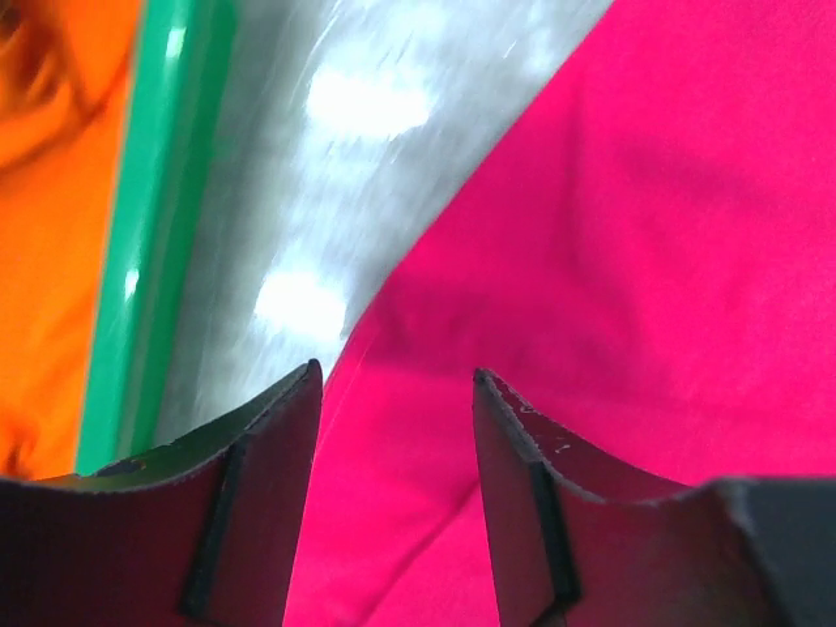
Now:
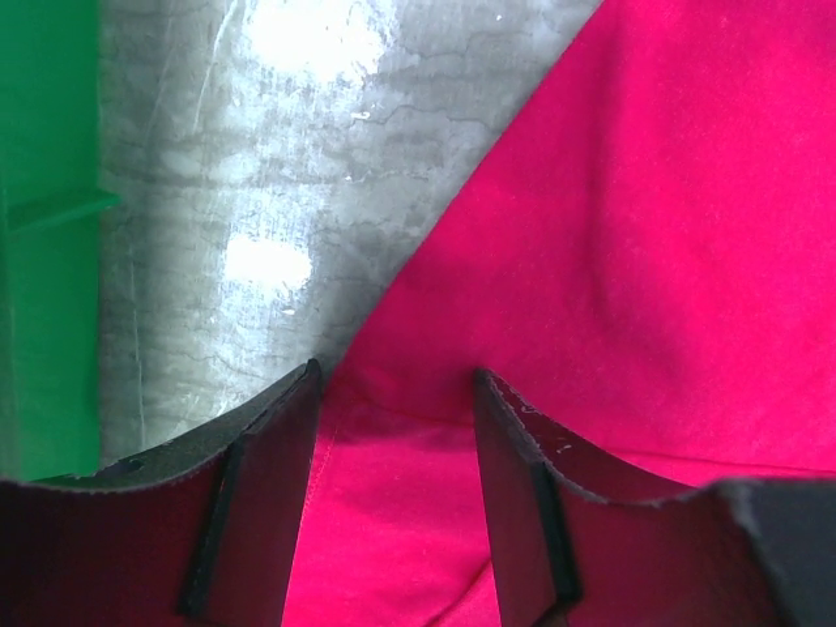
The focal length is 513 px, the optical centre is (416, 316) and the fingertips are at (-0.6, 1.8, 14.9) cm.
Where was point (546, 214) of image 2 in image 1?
[534, 196]
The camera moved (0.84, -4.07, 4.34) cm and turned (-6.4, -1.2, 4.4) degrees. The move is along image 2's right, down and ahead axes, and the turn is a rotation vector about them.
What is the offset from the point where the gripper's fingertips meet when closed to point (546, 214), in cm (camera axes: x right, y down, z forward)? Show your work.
In image 1: (534, 196)
Lens distortion: small
Without the rotation = (534, 196) rotated by (6.4, 1.2, -4.4) degrees = (537, 123)
Shift in y = 123 - 214 = -91 px
Pixels from centre = 123 - 316 = -193 px
Depth = (focal length · move down - pixels from centre · move ahead) / shift = (513 · (-4.07) - (-193) · 4.34) / (-91) = (-2087.91 - (-837.62)) / (-91) = -1250.29 / (-91) = 13.7 cm
Right of the camera = (x - centre x) · depth / focal length = (546 - 416) · 13.7 / 513 = 3.5 cm
Down from the camera = (y - centre y) · depth / focal length = (214 - 316) · 13.7 / 513 = -2.7 cm
Offset = (right, down, depth) - fingertips = (3.5, -2.7, 13.7) - (-0.6, 1.8, 14.9) = (4.1, -4.5, -1.2) cm
Would closing now pinch that exact spot? no
